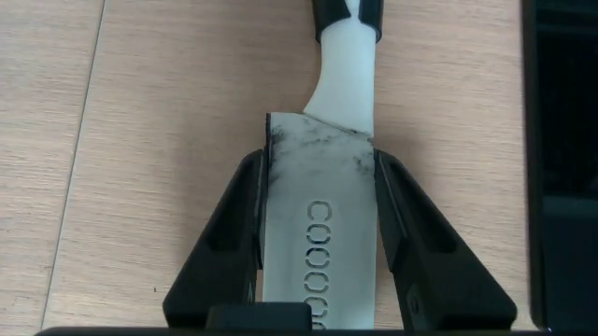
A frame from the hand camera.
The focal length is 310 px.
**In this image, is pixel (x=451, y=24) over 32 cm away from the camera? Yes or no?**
no

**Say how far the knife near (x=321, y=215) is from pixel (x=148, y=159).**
roughly 9.0 cm

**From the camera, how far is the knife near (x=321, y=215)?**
roughly 12.0 cm

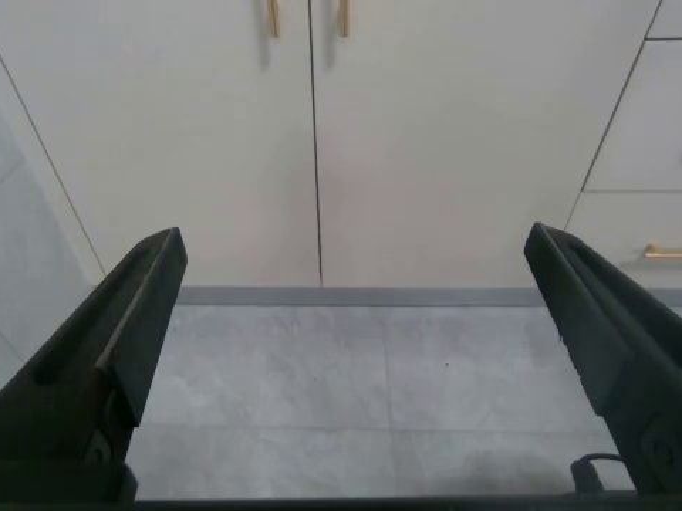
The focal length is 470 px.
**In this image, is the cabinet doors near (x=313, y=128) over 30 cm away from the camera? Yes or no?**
yes

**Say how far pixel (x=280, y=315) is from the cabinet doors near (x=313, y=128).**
roughly 45.9 cm

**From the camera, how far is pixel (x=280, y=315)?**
roughly 98.7 cm

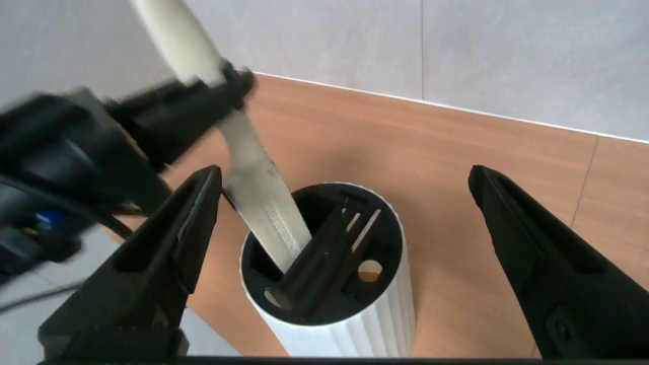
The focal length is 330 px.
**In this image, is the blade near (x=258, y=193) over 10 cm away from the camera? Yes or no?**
yes

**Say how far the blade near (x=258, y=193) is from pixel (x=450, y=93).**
roughly 54.9 cm

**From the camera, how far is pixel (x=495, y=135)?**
roughly 61.3 cm

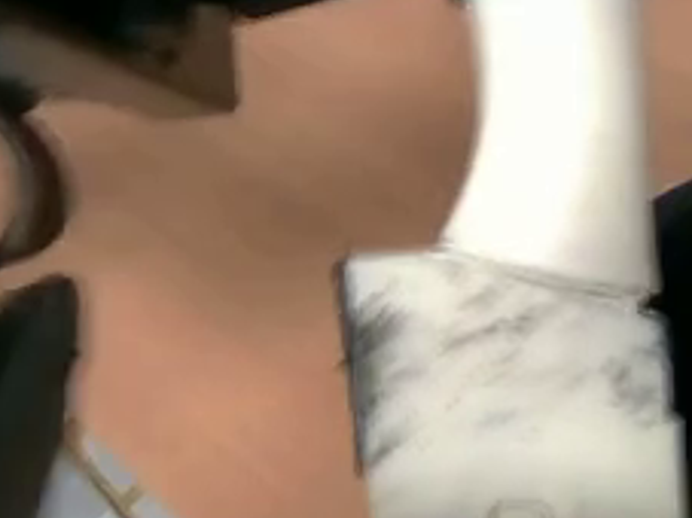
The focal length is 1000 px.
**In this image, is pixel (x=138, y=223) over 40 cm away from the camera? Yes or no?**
yes

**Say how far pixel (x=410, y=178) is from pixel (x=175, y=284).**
roughly 15.6 cm

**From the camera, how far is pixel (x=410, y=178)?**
roughly 61.7 cm

